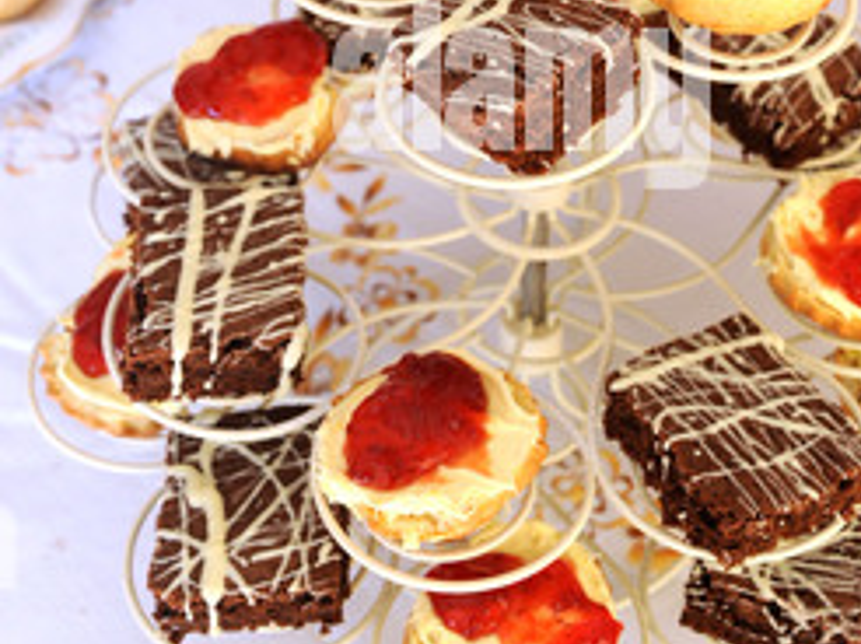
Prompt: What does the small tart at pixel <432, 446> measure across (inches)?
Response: 2.5 in

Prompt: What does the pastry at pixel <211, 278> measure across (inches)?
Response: 2.0 in

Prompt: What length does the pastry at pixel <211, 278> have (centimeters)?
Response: 8.3 cm

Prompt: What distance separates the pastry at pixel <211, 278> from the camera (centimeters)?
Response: 66.3 cm

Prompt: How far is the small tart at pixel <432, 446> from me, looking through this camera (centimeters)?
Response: 61.6 cm

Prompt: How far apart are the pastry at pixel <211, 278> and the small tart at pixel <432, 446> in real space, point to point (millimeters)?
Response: 92 mm

